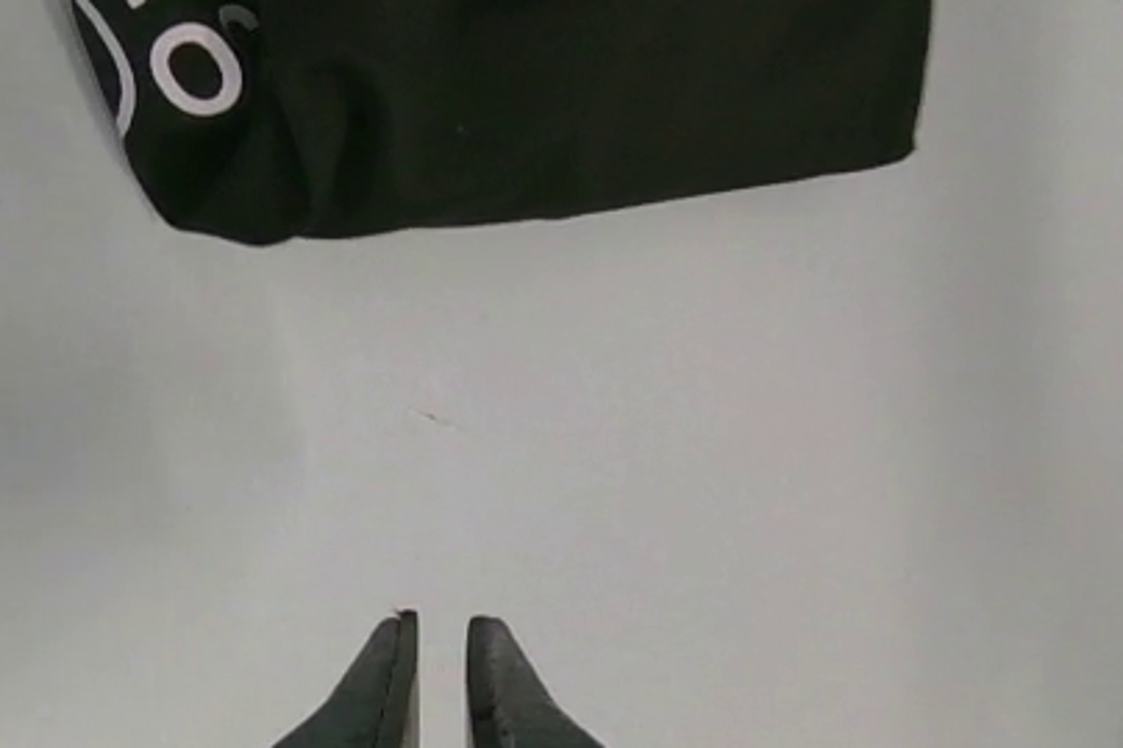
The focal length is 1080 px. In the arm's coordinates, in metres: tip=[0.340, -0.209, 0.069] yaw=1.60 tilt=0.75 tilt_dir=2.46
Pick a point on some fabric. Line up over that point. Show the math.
Fabric: pixel (351, 34)
Spot straight below the gripper: (285, 515)
Offset right in the image ~ 0.001 m
Offset up in the image ~ 0.076 m
Image right, in the arm's axes = (cos(yaw), sin(yaw)) = (cos(1.60), sin(1.60)) = (-0.029, 1.000)
Image up, in the arm's axes = (-sin(yaw), cos(yaw)) = (-1.000, -0.029)
Move = offset right * image right + offset up * image up = 0.001 * (-0.029, 1.000) + 0.076 * (-1.000, -0.029) = (-0.076, -0.001) m
Target = tip + move = (0.340, -0.209) + (-0.076, -0.001) = (0.264, -0.210) m
Distance to move = sqrt((-0.076)**2 + (-0.001)**2) = 0.076 m
Lined up to begin with (within 0.02 m)? 0.076 >= 0.02, so no
